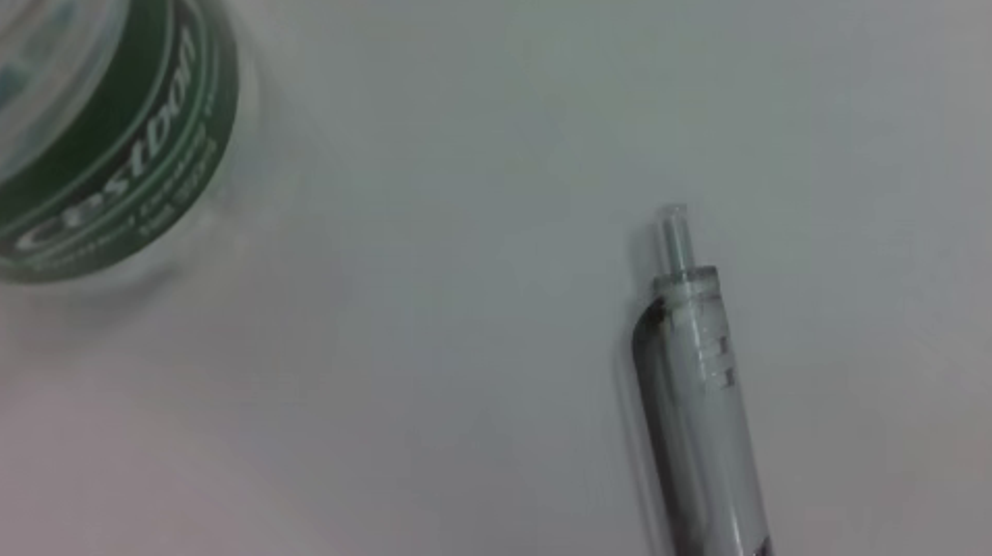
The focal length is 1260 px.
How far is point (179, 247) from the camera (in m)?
0.203
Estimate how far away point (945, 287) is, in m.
0.212
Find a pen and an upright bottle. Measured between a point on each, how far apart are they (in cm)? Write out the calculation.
Pen: at (712, 453), depth ≈ 20.5 cm
Upright bottle: at (17, 57), depth ≈ 13.1 cm
Offset across the image ≈ 10.3 cm
Depth offset = 20.5 − 13.1 = 7.4 cm
Distance = √(offset across the image² + depth offset²) = √(10.3² + 7.4²) = 12.7 cm
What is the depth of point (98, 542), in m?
0.209
